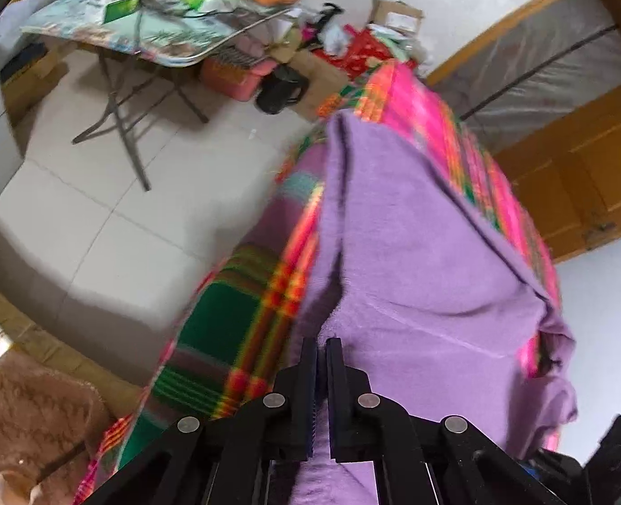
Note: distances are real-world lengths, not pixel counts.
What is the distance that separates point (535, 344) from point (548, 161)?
149.4cm

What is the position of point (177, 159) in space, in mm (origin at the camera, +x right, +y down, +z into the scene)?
(-489, -347, 897)

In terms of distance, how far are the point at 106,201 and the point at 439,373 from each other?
974mm

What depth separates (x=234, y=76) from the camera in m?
0.986

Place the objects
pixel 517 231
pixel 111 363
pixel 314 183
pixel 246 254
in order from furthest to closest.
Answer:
pixel 111 363 > pixel 517 231 > pixel 314 183 > pixel 246 254

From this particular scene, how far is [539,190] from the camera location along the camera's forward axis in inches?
43.94

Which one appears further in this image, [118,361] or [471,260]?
[118,361]

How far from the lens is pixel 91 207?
68.4 centimetres

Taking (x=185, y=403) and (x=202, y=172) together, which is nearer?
(x=185, y=403)

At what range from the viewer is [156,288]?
0.742m

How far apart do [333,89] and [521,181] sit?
3.964 ft

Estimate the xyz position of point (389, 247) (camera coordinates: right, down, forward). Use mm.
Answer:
(51, -3, 176)

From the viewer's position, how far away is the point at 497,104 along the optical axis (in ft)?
4.293

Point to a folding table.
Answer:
[156, 41]

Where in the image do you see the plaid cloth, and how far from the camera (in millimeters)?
(232, 320), 124 millimeters

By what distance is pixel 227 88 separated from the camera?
1.057 m

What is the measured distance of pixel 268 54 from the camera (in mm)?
993

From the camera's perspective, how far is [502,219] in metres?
0.365

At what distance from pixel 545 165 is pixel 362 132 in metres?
1.687
